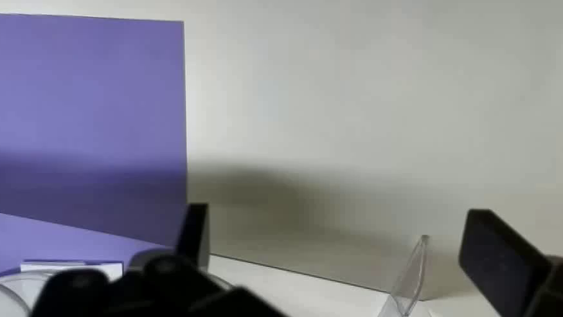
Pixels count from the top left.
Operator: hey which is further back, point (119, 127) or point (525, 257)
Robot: Point (119, 127)
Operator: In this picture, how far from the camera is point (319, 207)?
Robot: 614 mm
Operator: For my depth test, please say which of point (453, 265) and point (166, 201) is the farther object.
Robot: Point (453, 265)
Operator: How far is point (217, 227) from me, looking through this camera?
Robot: 602 mm
